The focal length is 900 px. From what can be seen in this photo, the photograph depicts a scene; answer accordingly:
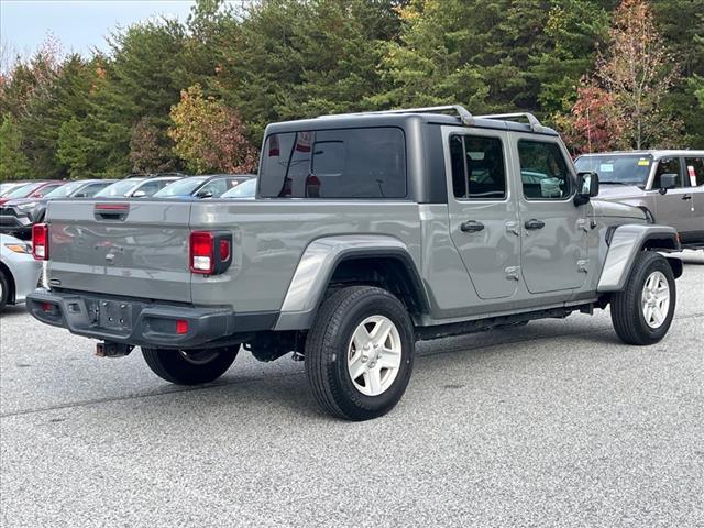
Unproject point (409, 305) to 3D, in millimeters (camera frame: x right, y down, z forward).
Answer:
(400, 285, 6211)

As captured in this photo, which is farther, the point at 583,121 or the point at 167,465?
the point at 583,121

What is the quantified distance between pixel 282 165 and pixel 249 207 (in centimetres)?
196

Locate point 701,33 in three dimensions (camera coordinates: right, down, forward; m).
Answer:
(12.33, -8.14, 31.70)

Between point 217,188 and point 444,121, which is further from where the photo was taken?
point 217,188

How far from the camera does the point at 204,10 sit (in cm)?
5775

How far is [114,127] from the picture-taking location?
56.1 meters

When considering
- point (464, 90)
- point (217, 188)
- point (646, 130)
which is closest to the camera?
point (217, 188)

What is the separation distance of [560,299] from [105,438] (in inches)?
146

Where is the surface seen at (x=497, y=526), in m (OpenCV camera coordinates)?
(0.64, 1.16, 3.97)

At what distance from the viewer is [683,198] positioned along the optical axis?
14383mm

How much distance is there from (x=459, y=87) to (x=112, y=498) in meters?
32.1

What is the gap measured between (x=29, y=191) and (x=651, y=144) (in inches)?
808

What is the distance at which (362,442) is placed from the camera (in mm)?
5266

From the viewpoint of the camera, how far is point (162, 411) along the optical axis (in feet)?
20.1

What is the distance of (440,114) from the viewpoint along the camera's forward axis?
21.0 ft

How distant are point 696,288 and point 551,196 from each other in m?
5.75

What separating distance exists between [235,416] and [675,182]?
10595 mm

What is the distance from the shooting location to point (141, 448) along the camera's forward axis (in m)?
5.29

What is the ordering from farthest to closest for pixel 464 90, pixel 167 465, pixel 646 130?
pixel 464 90
pixel 646 130
pixel 167 465

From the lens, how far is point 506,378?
6.84m

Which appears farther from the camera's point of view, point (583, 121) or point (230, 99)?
point (230, 99)

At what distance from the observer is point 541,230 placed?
697cm
